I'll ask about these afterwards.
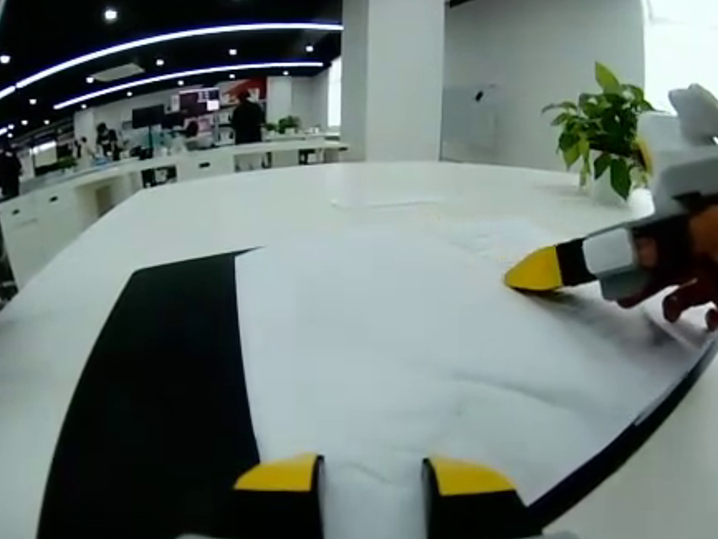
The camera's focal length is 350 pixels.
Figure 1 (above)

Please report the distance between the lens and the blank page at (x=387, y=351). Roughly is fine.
Estimated at 18 centimeters.
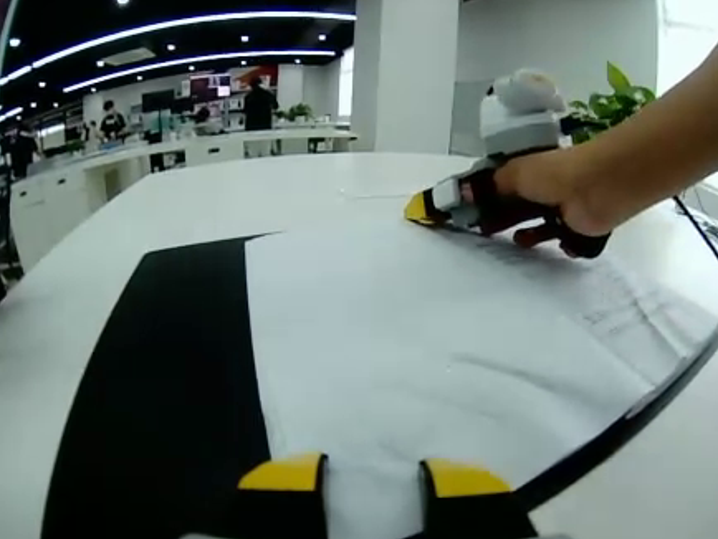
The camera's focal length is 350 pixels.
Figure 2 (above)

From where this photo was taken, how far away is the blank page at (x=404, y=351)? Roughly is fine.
17 centimeters.
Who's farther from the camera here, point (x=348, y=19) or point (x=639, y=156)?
I'd go with point (x=348, y=19).
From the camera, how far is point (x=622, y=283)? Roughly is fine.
I'd say 24 centimeters.
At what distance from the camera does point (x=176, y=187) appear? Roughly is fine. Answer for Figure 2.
It's roughly 62 centimeters from the lens.
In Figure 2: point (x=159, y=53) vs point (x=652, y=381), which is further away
The more distant is point (x=159, y=53).
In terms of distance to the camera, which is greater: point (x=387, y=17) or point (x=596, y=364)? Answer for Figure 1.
My answer is point (x=387, y=17).
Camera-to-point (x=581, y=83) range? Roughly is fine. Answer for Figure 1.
202 centimeters.
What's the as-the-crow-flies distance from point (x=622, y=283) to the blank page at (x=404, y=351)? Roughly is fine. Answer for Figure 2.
Around 22 centimeters, point to point.
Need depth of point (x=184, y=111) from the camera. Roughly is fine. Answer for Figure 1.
402 centimeters.
